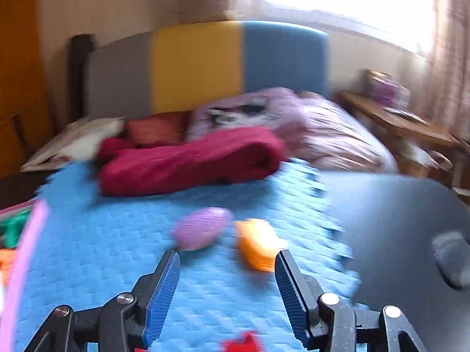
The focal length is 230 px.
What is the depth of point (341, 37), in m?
0.89
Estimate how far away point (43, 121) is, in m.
1.02
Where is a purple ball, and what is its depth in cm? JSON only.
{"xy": [198, 230], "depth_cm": 24.7}
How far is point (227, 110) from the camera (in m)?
0.72
